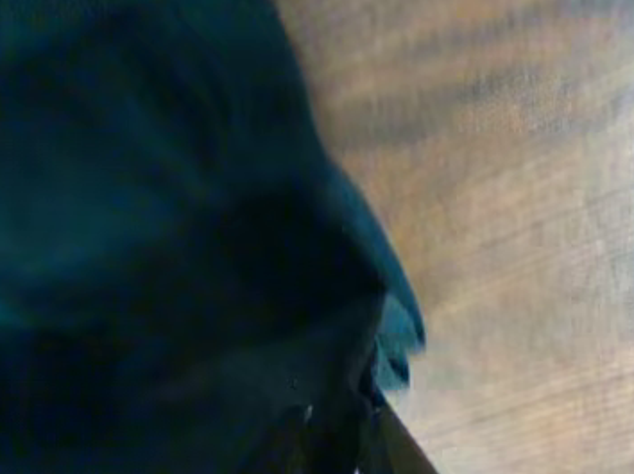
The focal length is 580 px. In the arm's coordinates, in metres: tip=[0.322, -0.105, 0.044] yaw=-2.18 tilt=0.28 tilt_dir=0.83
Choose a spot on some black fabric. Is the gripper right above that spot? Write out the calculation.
Black fabric: pixel (85, 270)
Where the gripper would land: (396, 287)
Error right in the picture ≈ -0.086 m
Error up in the picture ≈ -0.005 m (measured in the arm's xy plane; from this camera angle, the point appears above the landing spot)
Picture right, in the arm's axes = (cos(yaw), sin(yaw)) = (cos(-2.18), sin(-2.18)) = (-0.572, -0.820)
Picture up, in the arm's axes = (-sin(yaw), cos(yaw)) = (0.820, -0.572)
Move = error right × picture right + error up × picture up = -0.086 × (-0.572, -0.820) + (-0.005) × (0.820, -0.572) = (0.045, 0.073) m
New position = tip + move = (0.322, -0.105) + (0.045, 0.073) = (0.367, -0.032) m
Distance to move = √(0.045² + 0.073²) = 0.086 m
Lined up (within 0.02 m)? 0.086 ≥ 0.02, so no
